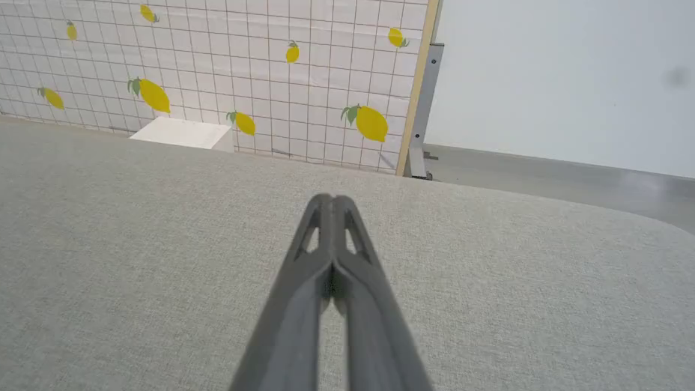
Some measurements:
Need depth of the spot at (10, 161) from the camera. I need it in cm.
38.4 cm.
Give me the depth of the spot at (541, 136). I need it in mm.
1085 mm.
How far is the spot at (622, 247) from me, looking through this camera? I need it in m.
0.385 m.
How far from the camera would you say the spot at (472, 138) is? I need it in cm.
111.5 cm.
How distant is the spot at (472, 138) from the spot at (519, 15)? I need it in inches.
13.7 in.
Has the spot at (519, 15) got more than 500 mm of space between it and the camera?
Yes.
